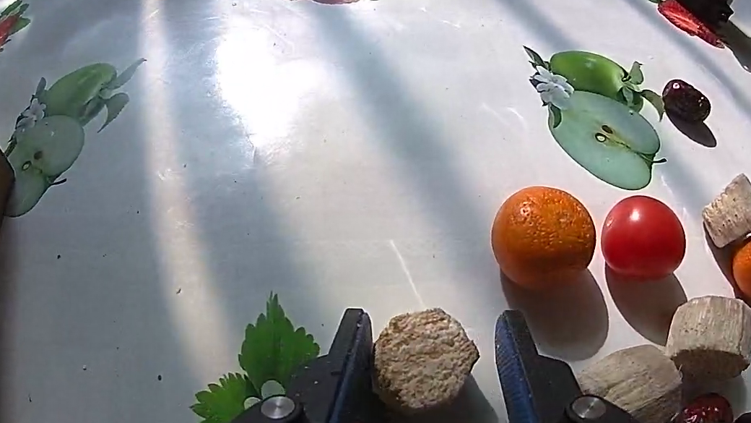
Tell me how wide the orange fruit at <542, 232> is. I need it in meters. Round it.
=> 0.03 m
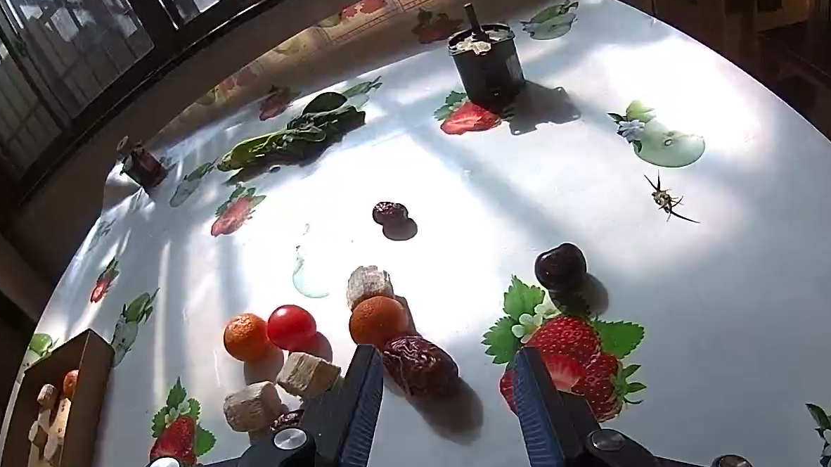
Tell me how wide the dark cherry at <562, 268> is. I need it in meters. Round it.
=> 0.03 m
